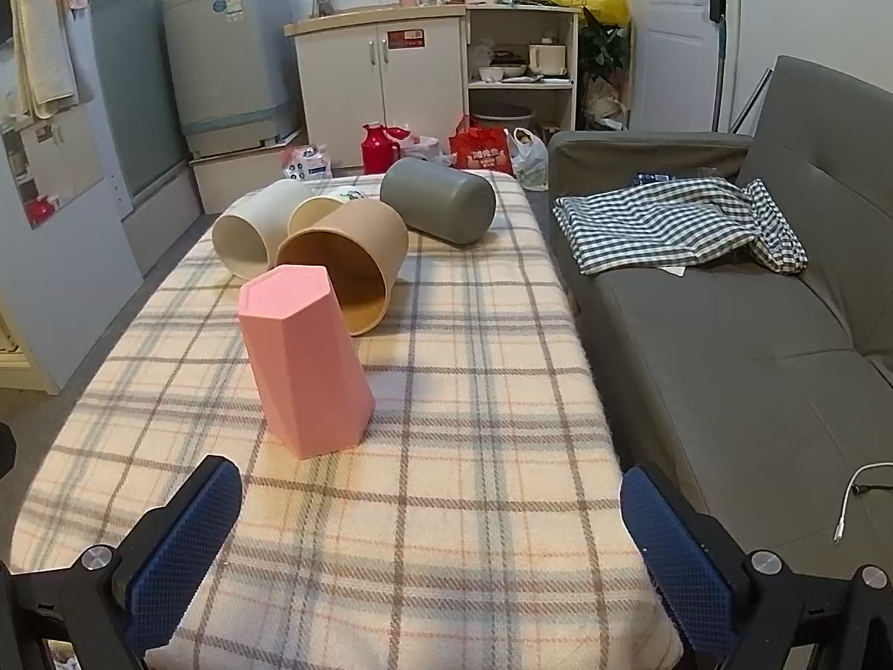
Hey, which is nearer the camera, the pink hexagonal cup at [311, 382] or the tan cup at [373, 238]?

pink hexagonal cup

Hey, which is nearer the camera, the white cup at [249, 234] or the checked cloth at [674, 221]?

white cup

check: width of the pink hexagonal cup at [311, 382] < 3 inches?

Yes.

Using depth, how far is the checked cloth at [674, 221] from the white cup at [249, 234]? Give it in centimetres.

78.1

